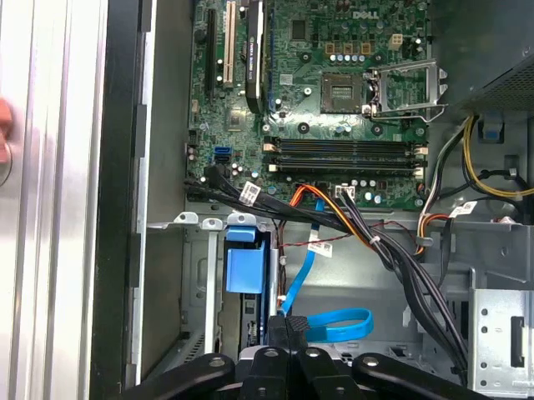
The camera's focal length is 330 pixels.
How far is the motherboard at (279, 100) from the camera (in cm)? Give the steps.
Real size ≈ 22.1 cm
Edges: (191, 97), (409, 105)
Apparent size = √((409 − 191)² + (105 − 97)²) = 218 px
Distance from the camera = focal length × real size / apparent size = 330 × 22.1 / 218 = 33.5 cm
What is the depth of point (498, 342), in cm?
18.6
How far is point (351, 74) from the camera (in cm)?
33.8
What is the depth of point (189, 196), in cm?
33.9
